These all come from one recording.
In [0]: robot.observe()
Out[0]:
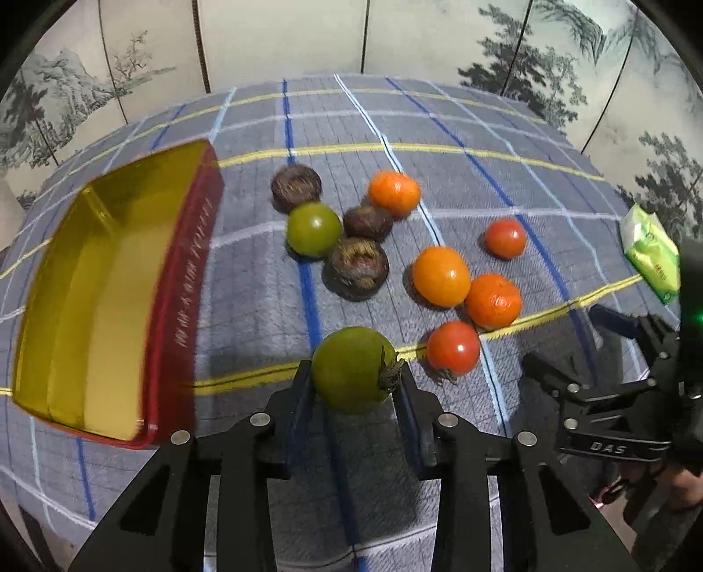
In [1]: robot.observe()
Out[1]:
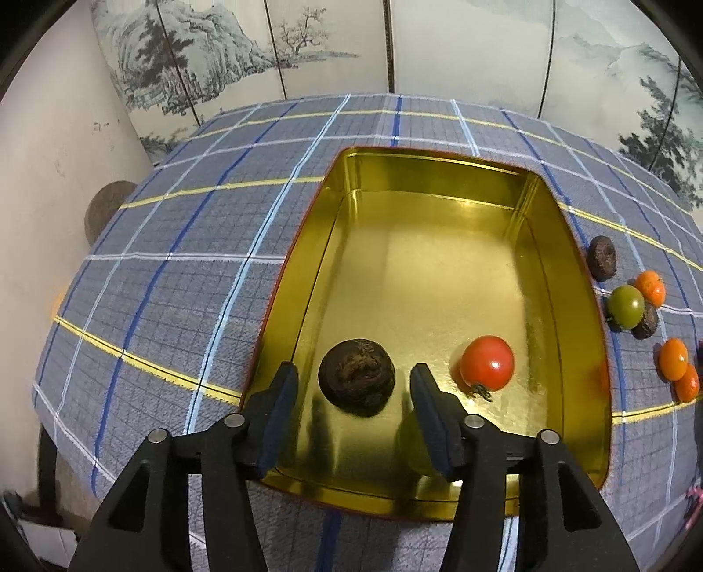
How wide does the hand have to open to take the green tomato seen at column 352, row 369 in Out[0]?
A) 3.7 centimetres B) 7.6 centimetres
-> A
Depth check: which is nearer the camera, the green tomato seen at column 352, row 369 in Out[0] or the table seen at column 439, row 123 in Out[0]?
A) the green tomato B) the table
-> A
